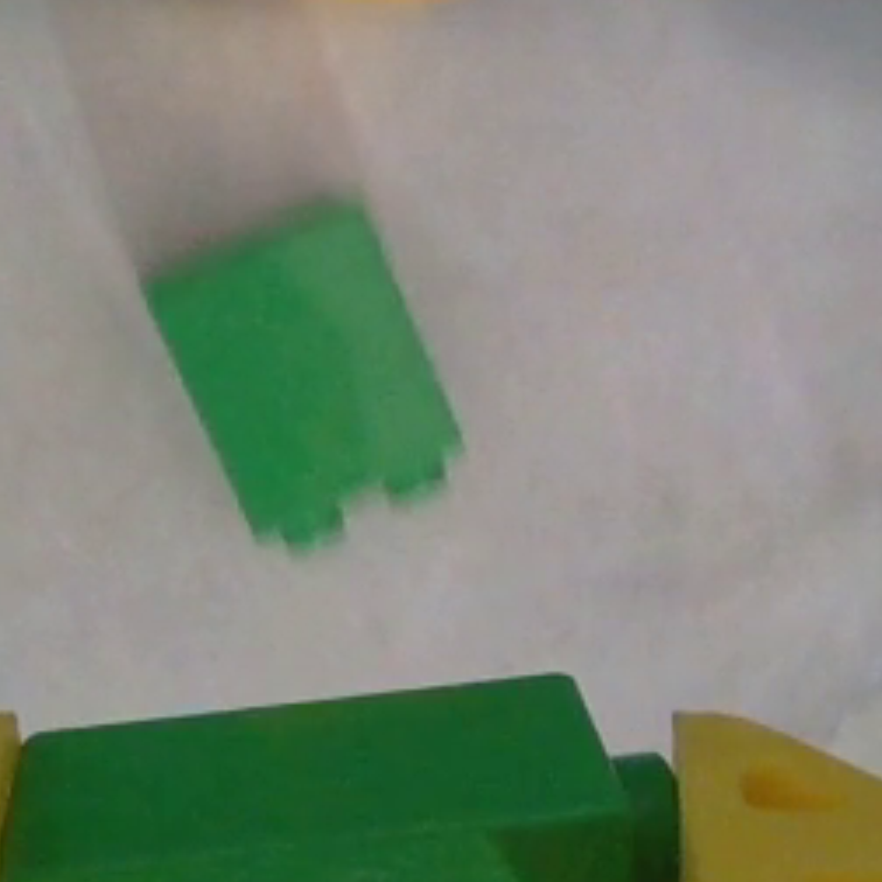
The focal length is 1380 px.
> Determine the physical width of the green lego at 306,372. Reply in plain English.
The green lego at 306,372: about 3.1 cm.
